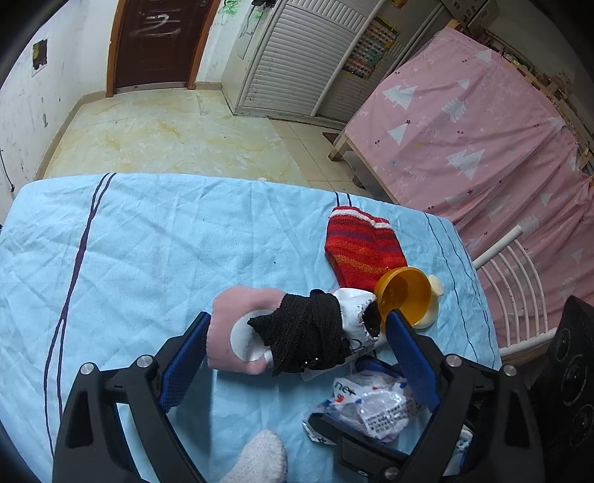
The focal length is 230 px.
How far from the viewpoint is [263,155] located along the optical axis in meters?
1.424

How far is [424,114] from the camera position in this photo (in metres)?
1.062

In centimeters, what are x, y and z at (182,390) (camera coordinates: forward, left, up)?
(7.0, 4.6, -5.4)

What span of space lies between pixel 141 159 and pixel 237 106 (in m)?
0.912

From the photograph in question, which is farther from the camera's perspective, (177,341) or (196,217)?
(196,217)

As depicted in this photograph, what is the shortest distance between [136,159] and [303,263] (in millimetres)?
1372

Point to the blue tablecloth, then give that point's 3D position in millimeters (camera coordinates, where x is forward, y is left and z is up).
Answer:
[149,242], at (120, 93, 7)

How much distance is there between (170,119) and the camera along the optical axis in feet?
4.155

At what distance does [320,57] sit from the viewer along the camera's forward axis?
1315mm

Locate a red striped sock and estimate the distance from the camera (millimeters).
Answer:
(360,249), 165 millimeters

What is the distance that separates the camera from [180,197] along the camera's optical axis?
0.144 metres

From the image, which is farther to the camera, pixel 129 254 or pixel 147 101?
pixel 147 101

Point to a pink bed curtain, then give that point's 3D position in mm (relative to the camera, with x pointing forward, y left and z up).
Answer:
(464,130), at (928, -977, 720)

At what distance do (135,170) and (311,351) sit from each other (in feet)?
4.436

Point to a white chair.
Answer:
[520,268]

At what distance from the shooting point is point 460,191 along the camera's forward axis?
40.04 inches

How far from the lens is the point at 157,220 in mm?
129

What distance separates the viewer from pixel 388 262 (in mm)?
173

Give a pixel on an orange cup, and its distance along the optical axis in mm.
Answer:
(403,294), 140 mm

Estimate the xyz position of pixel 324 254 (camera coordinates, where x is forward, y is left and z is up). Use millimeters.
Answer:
(173, -20, -1)

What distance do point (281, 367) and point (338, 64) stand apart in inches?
83.85

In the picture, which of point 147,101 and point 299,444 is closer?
point 299,444
